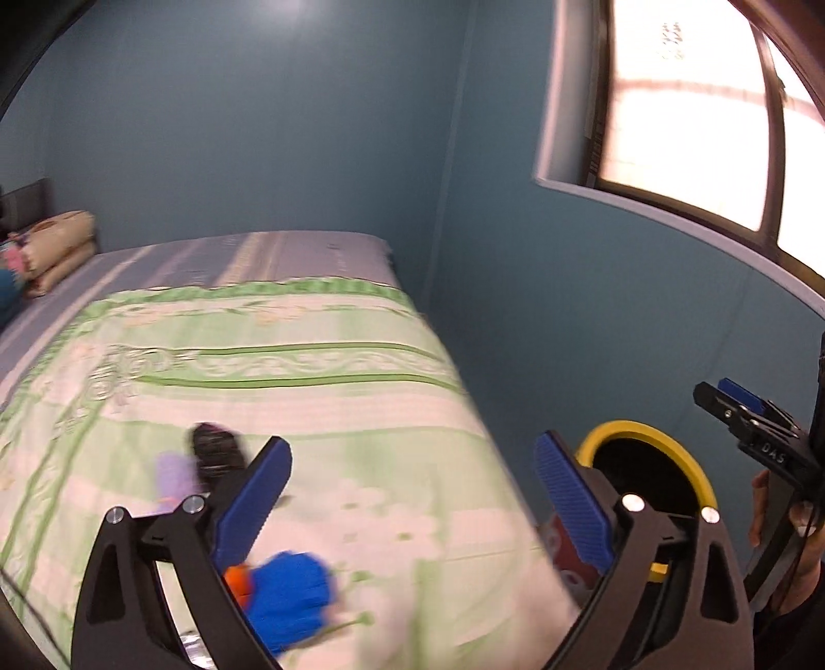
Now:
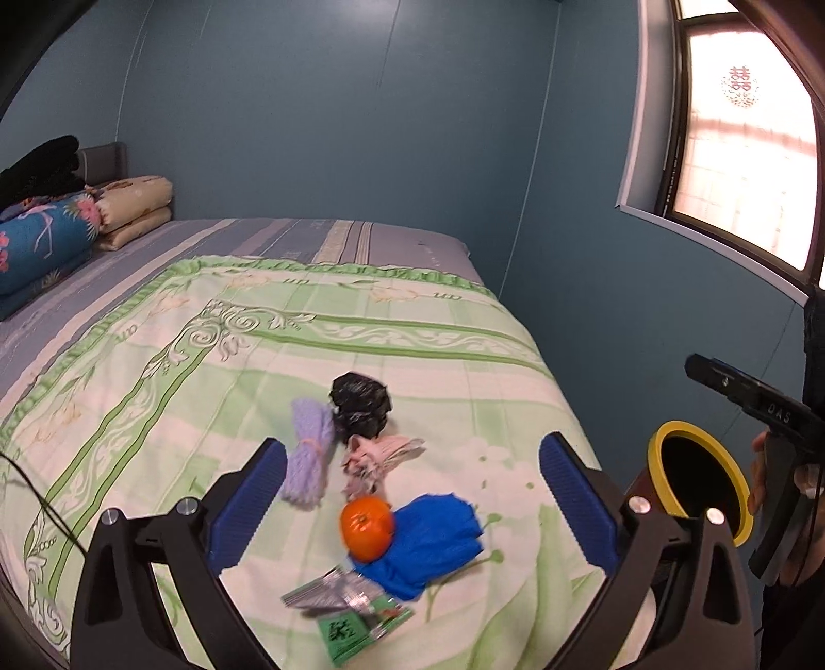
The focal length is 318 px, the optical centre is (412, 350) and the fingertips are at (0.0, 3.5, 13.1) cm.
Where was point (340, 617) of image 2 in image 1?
out of view
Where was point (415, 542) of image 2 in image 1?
[265, 607]
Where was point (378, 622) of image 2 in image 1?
out of view
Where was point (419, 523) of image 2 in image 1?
[269, 587]
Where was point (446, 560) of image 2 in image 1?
[291, 630]
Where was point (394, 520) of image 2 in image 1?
[253, 579]
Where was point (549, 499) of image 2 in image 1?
[431, 550]
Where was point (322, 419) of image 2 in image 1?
[184, 474]
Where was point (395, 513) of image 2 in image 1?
[253, 572]
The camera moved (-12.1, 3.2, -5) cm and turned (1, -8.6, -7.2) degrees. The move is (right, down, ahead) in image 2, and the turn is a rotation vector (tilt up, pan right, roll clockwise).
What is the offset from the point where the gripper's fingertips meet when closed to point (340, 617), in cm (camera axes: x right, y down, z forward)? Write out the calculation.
Same point in image 1: out of view, so can't triangulate
Estimated depth ≈ 16.1 cm
Right of the camera ≈ -5.1 cm
Down from the camera ≈ 18.9 cm
From the fingertips = (right, down, depth) − fingertips = (-5.1, 18.9, 16.1) − (0.0, 3.5, 13.1) = (-5.1, 15.4, 3.0) cm
If I closed now, would that point be between the fingertips? no
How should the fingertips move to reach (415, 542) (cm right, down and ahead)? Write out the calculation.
Same point in image 1: (265, 607)
Lens distortion: too large to triangulate
Estimated depth ≈ 23.6 cm
Right of the camera ≈ 0.2 cm
Down from the camera ≈ 16.4 cm
From the fingertips = (right, down, depth) − fingertips = (0.2, 16.4, 23.6) − (0.0, 3.5, 13.1) = (0.2, 12.9, 10.5) cm
If I closed now, would that point be between the fingertips? no
